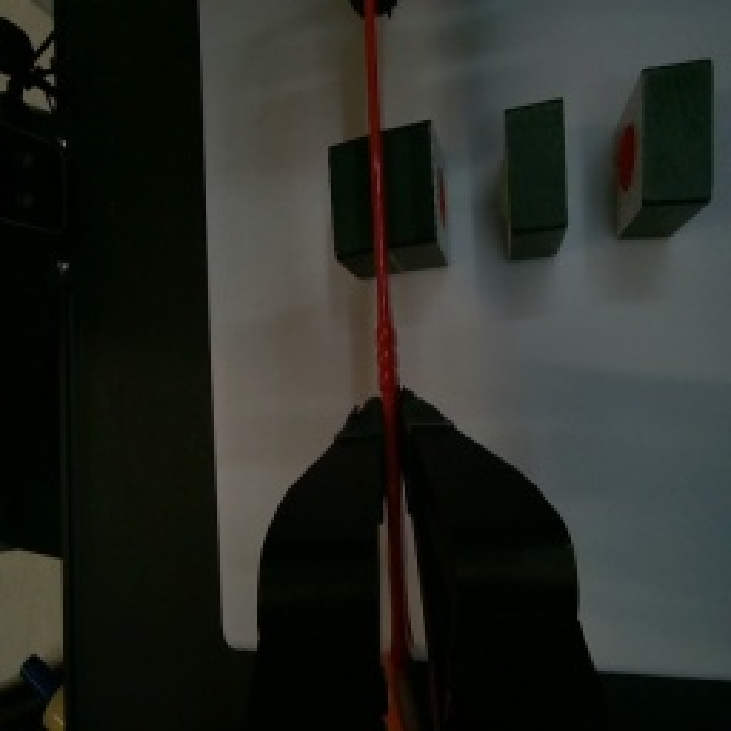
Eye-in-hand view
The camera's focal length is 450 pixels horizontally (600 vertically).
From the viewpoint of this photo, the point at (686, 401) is 17.7cm away.
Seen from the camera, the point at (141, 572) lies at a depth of 24.8cm.
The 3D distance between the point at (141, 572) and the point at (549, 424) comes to 22.3cm.
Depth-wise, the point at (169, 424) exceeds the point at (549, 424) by 5.5cm.
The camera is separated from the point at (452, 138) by 20.8cm.
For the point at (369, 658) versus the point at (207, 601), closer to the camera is the point at (369, 658).
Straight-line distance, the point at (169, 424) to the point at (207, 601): 7.4cm.
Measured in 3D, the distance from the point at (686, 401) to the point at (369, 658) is 16.9cm.
